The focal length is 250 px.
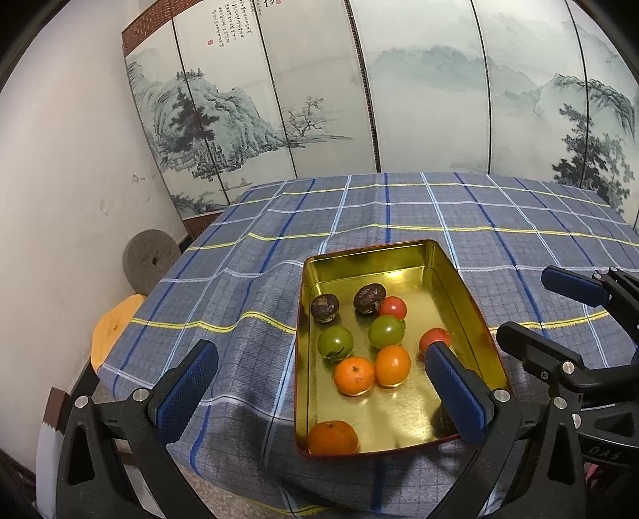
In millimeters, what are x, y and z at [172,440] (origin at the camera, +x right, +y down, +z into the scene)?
(-51, 58, 57)

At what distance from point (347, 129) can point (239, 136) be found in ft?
2.061

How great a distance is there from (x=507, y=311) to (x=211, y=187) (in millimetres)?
1612

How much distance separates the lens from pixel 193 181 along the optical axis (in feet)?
4.587

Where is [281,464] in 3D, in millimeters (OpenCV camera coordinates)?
(-35, 176, 168)

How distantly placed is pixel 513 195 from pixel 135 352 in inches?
33.70

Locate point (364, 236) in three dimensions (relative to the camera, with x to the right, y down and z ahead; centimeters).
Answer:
(7.3, -5.6, 40.1)

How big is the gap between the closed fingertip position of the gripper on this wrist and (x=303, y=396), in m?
0.102

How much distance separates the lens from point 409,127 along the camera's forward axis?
31.50 inches

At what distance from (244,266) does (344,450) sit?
332mm

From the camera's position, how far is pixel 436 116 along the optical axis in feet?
2.410

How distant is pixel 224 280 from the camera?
377mm

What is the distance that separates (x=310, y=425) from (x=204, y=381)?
132mm

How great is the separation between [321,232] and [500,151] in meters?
0.898

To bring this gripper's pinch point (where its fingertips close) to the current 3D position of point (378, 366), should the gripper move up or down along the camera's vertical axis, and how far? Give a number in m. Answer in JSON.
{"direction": "down", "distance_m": 0.053}

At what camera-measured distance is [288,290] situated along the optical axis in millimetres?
329

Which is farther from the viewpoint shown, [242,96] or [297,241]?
[242,96]

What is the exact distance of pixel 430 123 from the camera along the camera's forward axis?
0.762 metres

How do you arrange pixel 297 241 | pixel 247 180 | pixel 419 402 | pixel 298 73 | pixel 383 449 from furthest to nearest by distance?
pixel 247 180 > pixel 298 73 > pixel 297 241 > pixel 419 402 > pixel 383 449

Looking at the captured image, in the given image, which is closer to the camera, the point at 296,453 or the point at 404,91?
the point at 296,453

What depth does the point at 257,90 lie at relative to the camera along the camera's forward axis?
0.970m

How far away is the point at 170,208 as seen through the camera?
156.7 cm

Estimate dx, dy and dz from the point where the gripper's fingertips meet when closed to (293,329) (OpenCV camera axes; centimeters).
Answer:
(-3.2, 3.8, 15.9)

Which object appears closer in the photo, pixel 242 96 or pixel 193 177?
pixel 242 96

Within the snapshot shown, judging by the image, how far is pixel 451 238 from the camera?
1.206 ft

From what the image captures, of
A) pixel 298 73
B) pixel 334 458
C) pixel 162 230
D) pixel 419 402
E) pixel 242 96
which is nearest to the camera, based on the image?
pixel 334 458

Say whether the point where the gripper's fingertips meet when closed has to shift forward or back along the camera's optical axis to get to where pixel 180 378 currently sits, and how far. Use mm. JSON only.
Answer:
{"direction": "back", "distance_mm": 55}
